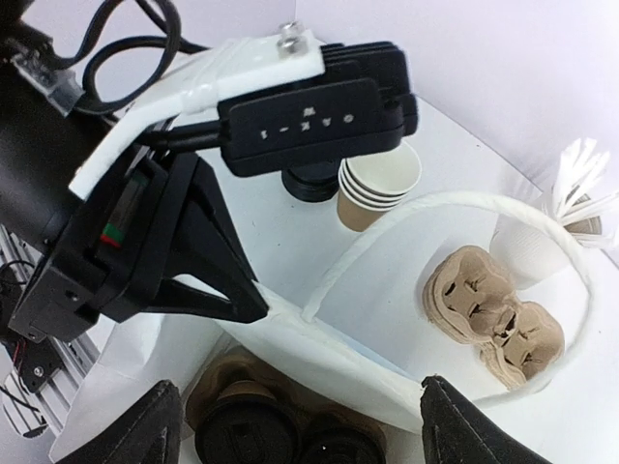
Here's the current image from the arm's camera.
Q: Depth of point [304, 111] from the viewer, in cm?
A: Point [304, 111] sits about 7.4 cm away.
Q: What's the depth to point [42, 415], in cm?
A: Its depth is about 29.6 cm.
Q: Quick one: how much further out is point [486, 173] than point [165, 418], in cm?
A: Looks like 45.4 cm.
Q: I need to know if point [203, 237] is closer than 5.3 cm to the camera. Return a boolean.
A: false
Q: Estimate the distance from the camera to point [59, 411]. Give it in cm.
A: About 30.1 cm.
Q: distance point [203, 237] and point [59, 411]
Give it in cm.
A: Roughly 40.2 cm in a straight line.
Q: how far away is point [440, 237] from the camera in this shot
Give it in cm.
A: 46.7 cm.
Q: So how far is point [304, 111] from point [440, 237], in cm?
A: 44.5 cm
